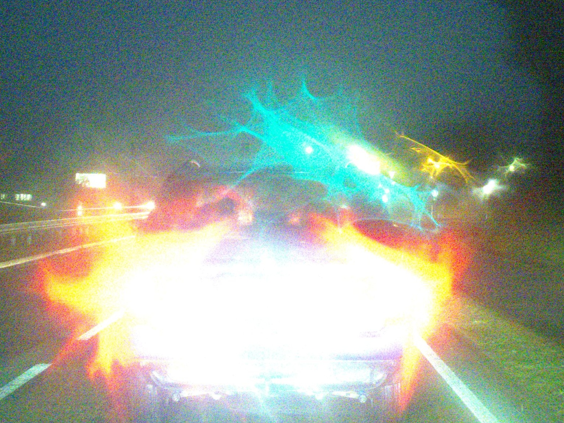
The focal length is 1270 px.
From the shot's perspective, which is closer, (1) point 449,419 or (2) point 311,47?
(2) point 311,47

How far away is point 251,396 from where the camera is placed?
722 centimetres

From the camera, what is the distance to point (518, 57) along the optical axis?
46.3m

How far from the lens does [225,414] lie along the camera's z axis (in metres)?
7.19

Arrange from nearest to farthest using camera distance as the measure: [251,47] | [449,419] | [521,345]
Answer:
[251,47] < [449,419] < [521,345]

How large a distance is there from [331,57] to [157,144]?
1101mm

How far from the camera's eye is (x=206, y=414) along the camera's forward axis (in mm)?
7177

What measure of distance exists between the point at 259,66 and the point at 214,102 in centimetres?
34

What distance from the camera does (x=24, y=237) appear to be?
31.4 m

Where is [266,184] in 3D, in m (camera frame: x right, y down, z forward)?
(-0.09, -0.16, 7.51)

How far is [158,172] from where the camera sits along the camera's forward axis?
24.3ft

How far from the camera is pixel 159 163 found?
732 centimetres

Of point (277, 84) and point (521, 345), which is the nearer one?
point (277, 84)

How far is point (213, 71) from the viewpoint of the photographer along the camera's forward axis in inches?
288

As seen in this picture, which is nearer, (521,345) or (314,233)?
(314,233)

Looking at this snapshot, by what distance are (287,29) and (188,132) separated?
0.87m

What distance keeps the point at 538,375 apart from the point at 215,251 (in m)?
4.01

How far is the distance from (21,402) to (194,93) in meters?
3.24

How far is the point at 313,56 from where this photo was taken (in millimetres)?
7059

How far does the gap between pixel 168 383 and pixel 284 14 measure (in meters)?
2.21

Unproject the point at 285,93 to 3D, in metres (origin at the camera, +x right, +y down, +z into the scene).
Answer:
(0.02, -0.67, 7.26)

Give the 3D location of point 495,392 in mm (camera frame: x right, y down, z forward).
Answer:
(1666, 1398, 9843)

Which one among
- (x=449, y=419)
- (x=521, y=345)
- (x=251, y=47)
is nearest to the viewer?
(x=251, y=47)
